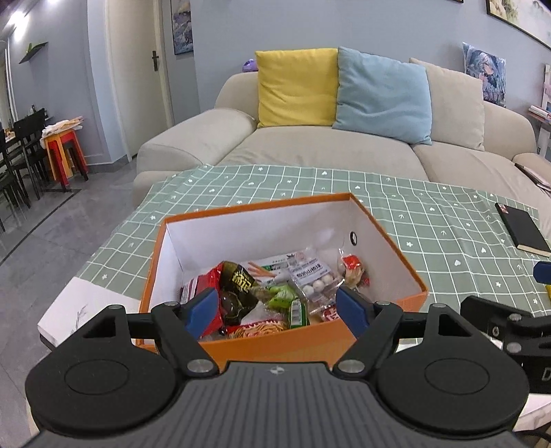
Between the surface at (x=427, y=67) and the surface at (x=94, y=190), the lens is nearest to the surface at (x=427, y=67).
The distance between the lens and the surface at (x=108, y=57) is 1.5 metres.
Depth comparison of the surface at (x=162, y=290) and the surface at (x=134, y=77): the farther is the surface at (x=134, y=77).
Comparing the surface at (x=116, y=201) and the surface at (x=409, y=258), the more distant object is the surface at (x=116, y=201).
Straight-line distance, the surface at (x=94, y=190) to the surface at (x=409, y=258): 2.2 metres.
